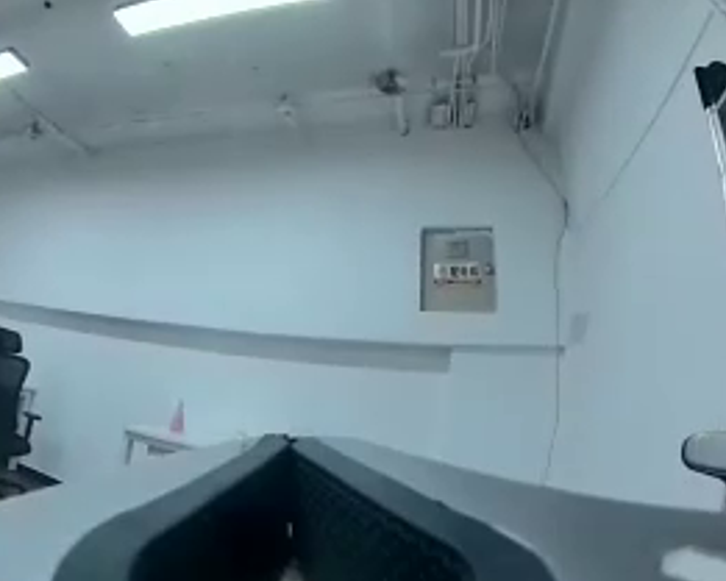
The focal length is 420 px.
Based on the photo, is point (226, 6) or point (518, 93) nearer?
point (226, 6)

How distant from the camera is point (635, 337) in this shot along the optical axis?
1721 millimetres

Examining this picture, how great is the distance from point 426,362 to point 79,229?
3099 millimetres

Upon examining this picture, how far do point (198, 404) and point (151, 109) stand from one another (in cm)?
242.4

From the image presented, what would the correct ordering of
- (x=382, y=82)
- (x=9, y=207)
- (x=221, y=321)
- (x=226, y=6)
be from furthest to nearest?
(x=9, y=207)
(x=221, y=321)
(x=382, y=82)
(x=226, y=6)

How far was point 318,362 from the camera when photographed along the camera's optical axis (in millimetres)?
2673

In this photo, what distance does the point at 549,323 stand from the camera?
8.151 ft

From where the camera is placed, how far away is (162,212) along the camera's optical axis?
120.51 inches

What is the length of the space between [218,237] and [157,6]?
1667 mm

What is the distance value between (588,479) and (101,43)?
4155 millimetres

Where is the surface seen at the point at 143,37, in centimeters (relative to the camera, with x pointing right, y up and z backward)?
(-153.2, 180.8, -238.0)

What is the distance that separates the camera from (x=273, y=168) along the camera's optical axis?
3016mm

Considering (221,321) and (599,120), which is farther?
(221,321)

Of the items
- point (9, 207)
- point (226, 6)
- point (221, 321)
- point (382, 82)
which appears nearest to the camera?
point (226, 6)

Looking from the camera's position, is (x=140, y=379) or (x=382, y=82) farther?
(x=140, y=379)

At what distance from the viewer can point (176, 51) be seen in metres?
2.517

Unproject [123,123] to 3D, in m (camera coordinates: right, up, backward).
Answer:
(-1.979, 1.381, -2.941)

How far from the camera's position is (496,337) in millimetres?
2514

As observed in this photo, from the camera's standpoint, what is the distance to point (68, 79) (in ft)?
8.836

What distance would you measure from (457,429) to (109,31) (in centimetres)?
355.9

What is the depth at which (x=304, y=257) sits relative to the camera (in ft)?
9.203

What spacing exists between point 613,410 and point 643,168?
3.498ft

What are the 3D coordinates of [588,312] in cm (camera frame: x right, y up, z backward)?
(121.6, -14.0, -222.0)
